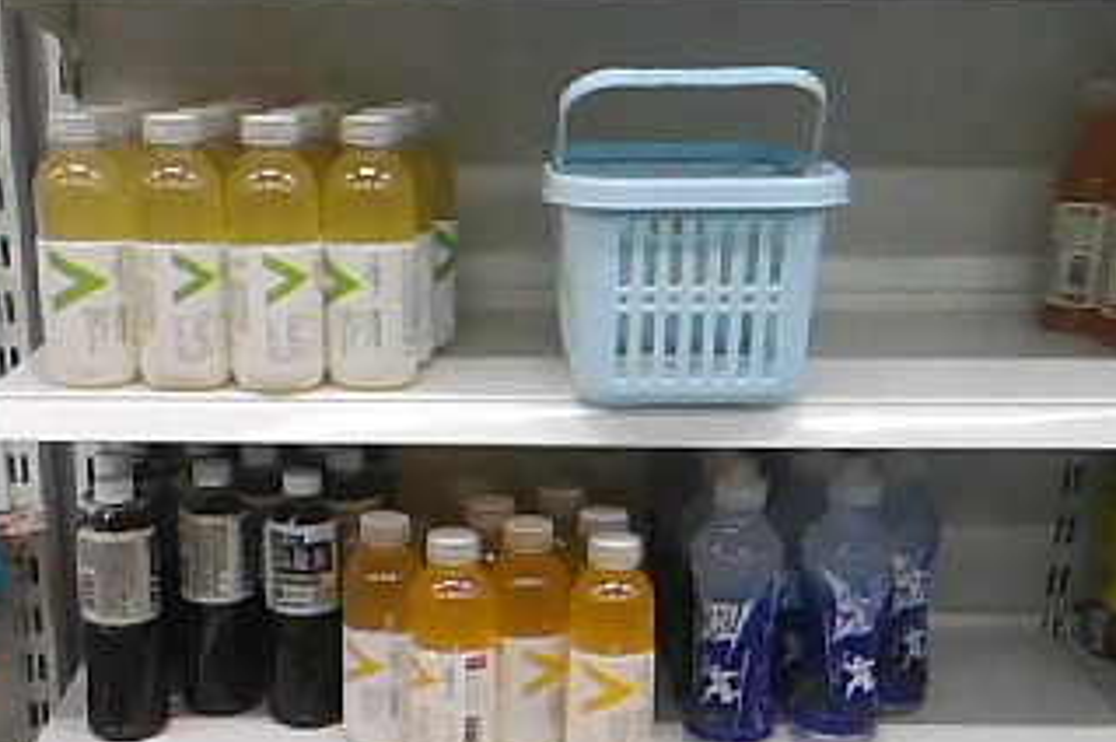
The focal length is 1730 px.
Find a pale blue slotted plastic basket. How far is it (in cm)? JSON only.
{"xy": [690, 243], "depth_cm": 112.4}
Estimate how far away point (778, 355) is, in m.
1.16
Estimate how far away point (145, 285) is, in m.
1.19
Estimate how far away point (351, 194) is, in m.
1.17
